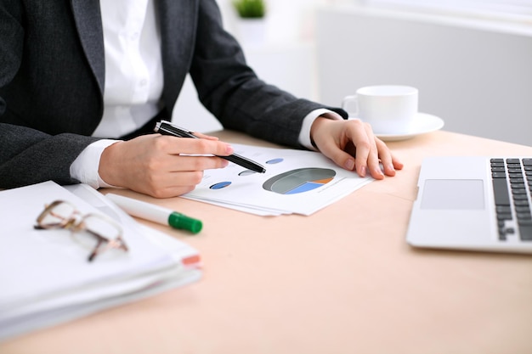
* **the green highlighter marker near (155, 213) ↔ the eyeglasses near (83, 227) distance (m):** 0.12
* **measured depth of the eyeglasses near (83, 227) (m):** 1.01
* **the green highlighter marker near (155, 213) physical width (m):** 0.02
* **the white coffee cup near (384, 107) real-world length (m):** 0.11
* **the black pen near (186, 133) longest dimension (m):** 0.15
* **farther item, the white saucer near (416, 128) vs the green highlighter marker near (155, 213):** white saucer
